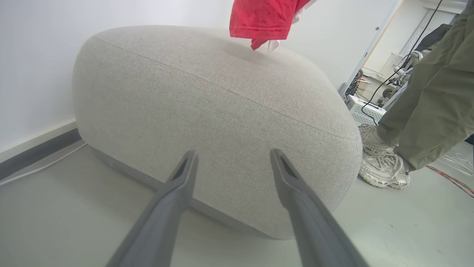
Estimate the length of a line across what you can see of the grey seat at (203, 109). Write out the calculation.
True size ≈ 50.5 cm
Edges: (81, 49), (351, 183)
Size in pixels = √((351 - 81)² + (183 - 49)²) = 301 px
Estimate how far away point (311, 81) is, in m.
0.351
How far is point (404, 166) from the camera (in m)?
0.753
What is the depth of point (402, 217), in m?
0.674
